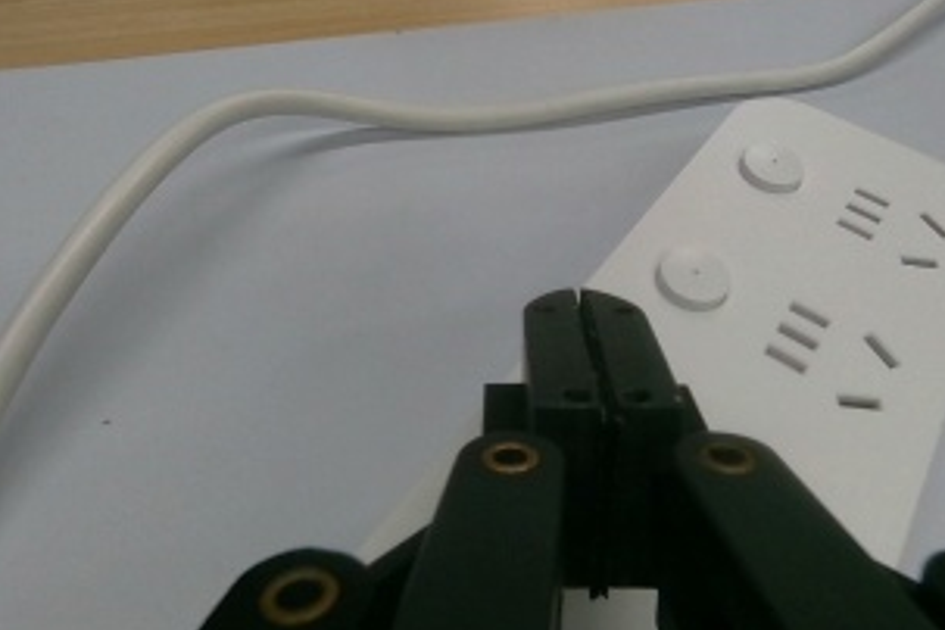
Prompt: What's the round button at x=690, y=276's width?
Response: 0.015 m

Prompt: Let me check the distance from the strip at x=846, y=297 to the round button at x=690, y=276.
Response: 0.032 m

